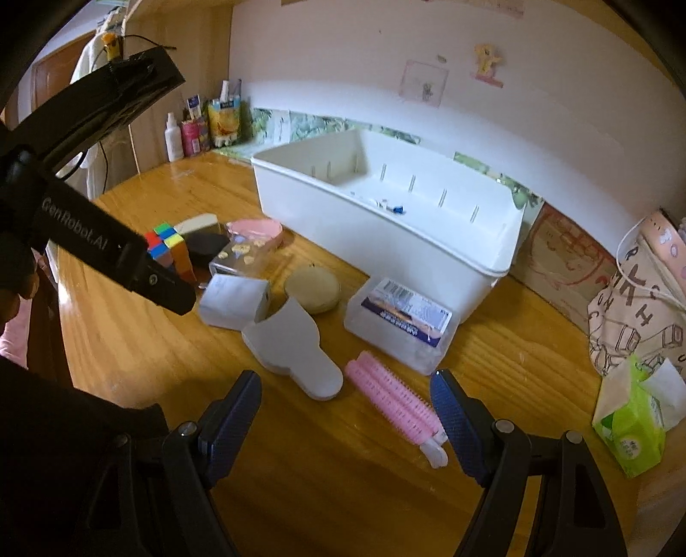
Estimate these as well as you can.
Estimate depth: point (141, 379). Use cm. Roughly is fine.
17

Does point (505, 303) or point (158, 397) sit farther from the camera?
point (505, 303)

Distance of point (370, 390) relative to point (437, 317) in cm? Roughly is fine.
8

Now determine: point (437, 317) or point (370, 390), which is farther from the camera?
point (437, 317)

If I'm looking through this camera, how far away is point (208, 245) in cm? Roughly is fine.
26

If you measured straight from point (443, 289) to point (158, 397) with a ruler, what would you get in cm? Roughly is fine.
26

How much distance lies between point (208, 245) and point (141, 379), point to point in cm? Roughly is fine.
16

